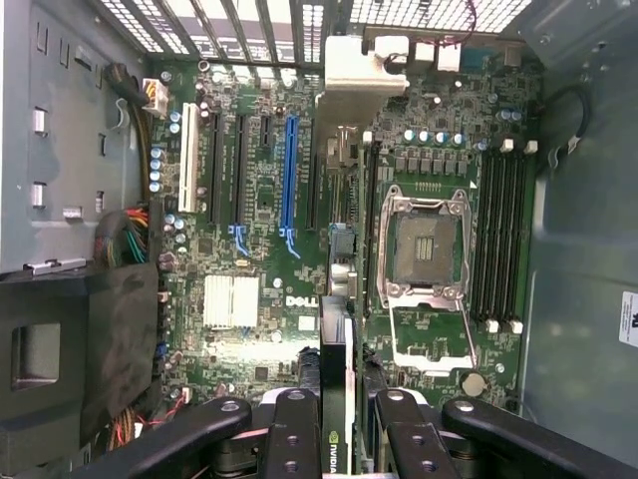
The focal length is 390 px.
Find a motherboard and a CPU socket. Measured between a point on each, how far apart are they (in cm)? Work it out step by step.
Motherboard: at (255, 207), depth: about 32.6 cm
CPU socket: at (422, 266), depth: about 32.9 cm
Difference in the image plane: about 14.7 cm
Depth difference = 32.9 - 32.6 = 0.3 cm
Straight-line distance = sqrt(difference in the image plane^2 + depth difference^2) = sqrt(14.7^2 + 0.3^2) = 14.7 cm
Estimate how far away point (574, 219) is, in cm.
28.1
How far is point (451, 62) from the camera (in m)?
0.294
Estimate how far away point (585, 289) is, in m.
0.262
